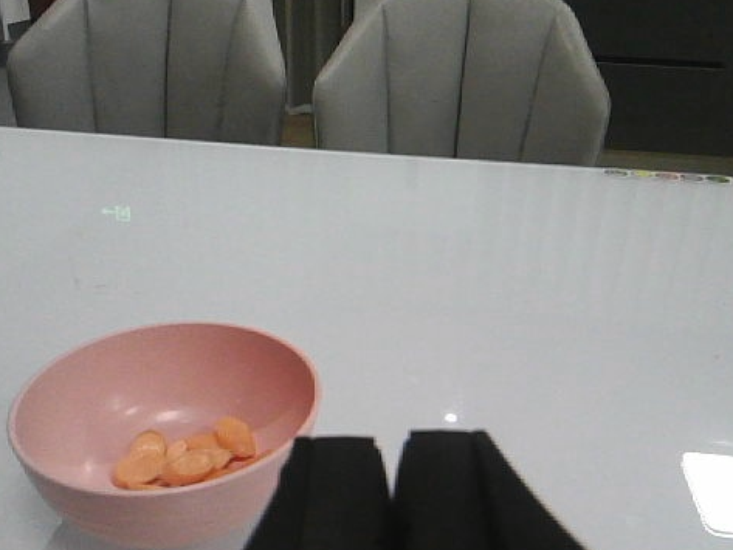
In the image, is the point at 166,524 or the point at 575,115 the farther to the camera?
the point at 575,115

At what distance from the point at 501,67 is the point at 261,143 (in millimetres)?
427

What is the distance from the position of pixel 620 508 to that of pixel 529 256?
1.010ft

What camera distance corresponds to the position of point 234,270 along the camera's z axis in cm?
60.6

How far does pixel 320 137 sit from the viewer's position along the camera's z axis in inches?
49.94

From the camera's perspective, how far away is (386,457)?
1.326ft

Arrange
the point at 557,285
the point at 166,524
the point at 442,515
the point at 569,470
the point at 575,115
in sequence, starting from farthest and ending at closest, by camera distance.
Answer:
the point at 575,115 → the point at 557,285 → the point at 569,470 → the point at 166,524 → the point at 442,515

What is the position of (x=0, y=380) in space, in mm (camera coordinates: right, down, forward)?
(-216, 62, 455)

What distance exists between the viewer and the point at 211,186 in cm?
78.6

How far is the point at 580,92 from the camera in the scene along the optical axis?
120.5 cm

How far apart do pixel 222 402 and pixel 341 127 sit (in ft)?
2.998

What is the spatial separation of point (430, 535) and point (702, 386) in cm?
43.7

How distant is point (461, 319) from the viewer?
1.791 feet

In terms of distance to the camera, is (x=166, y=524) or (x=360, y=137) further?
(x=360, y=137)

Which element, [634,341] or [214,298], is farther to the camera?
[214,298]

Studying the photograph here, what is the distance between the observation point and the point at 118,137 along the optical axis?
0.929 metres

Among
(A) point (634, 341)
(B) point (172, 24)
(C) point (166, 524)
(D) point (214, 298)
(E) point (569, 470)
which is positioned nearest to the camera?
(C) point (166, 524)

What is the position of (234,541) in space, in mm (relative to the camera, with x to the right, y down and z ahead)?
(-59, 120, 345)

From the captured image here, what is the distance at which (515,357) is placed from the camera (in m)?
0.502

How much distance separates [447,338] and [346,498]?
0.424 m

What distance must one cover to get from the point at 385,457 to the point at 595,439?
0.121m

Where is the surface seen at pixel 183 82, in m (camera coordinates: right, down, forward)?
(-0.333, -0.349, 1.401)

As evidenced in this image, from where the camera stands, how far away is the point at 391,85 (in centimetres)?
131.2
